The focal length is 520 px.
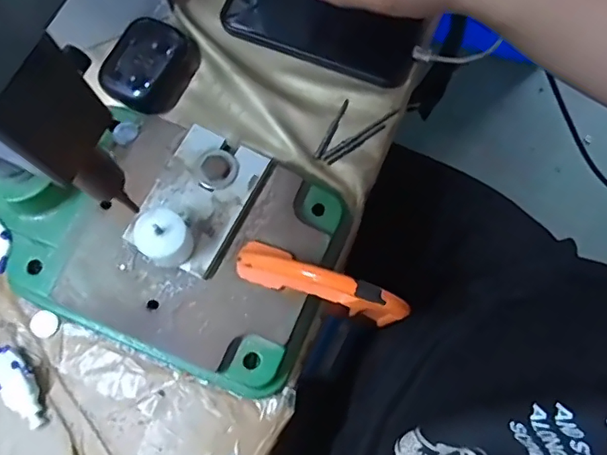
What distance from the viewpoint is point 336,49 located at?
52.5 centimetres

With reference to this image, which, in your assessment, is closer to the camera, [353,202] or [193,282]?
[193,282]

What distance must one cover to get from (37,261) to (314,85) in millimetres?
252

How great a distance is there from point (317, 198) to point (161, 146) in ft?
0.397

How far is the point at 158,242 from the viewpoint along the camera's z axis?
0.320 metres

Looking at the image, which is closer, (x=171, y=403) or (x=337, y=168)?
(x=171, y=403)

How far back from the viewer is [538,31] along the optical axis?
0.363 meters

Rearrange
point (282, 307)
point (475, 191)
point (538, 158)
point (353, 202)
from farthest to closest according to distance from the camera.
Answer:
point (538, 158) → point (475, 191) → point (353, 202) → point (282, 307)

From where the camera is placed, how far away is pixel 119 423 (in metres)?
0.368

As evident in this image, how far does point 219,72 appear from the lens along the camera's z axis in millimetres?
433

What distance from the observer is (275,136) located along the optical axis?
1.373 feet

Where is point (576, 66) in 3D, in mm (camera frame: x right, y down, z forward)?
(198, -117, 372)

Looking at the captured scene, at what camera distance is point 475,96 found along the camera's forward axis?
119.3 centimetres

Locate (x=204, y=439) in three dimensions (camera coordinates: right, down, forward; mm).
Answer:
(-69, 148, 364)

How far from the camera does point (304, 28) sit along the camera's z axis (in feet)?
1.695

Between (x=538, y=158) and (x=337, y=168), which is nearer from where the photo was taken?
(x=337, y=168)

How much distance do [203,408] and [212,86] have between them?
0.830ft

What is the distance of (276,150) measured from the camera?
1.373ft

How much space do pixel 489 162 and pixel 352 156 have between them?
905 millimetres

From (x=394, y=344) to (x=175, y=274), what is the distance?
217 millimetres

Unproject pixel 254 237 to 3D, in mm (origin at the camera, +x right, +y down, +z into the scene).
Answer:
(-34, 7, 364)

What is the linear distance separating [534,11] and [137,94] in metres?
0.300

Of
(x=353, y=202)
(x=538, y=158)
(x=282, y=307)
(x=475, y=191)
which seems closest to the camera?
(x=282, y=307)
